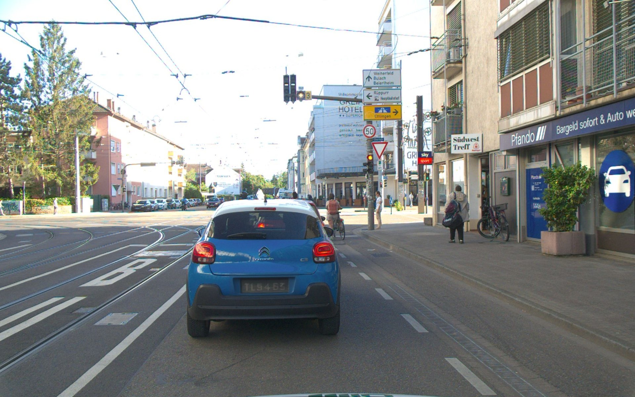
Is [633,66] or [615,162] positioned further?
[615,162]

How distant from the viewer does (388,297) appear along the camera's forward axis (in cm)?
838

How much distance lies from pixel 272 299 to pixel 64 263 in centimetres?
902

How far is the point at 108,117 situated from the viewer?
2701 inches

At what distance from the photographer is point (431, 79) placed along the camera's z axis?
2089 centimetres

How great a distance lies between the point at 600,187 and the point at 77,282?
34.9ft

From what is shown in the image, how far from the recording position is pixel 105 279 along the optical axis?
996cm

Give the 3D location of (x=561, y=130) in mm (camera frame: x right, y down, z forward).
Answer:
(5286, -1360, 11803)

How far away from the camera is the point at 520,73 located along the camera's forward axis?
13.5 metres

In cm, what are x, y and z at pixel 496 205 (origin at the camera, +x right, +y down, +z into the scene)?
(509, 30, 1563)

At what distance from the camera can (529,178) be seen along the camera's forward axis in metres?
14.6

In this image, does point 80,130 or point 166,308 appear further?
point 80,130

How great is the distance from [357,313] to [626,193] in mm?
6625

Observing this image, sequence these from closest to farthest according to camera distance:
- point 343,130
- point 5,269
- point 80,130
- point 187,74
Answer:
point 5,269, point 187,74, point 80,130, point 343,130

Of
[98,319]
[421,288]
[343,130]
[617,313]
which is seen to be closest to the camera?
[617,313]

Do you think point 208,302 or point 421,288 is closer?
point 208,302

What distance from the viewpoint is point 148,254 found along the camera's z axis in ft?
47.1

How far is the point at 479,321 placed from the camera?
666 centimetres

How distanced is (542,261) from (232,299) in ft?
24.2

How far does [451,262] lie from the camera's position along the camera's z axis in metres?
11.4

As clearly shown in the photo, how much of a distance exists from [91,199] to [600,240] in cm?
5903

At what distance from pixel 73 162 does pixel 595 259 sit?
200ft

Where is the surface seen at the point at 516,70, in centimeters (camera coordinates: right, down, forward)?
(496, -305, 1365)
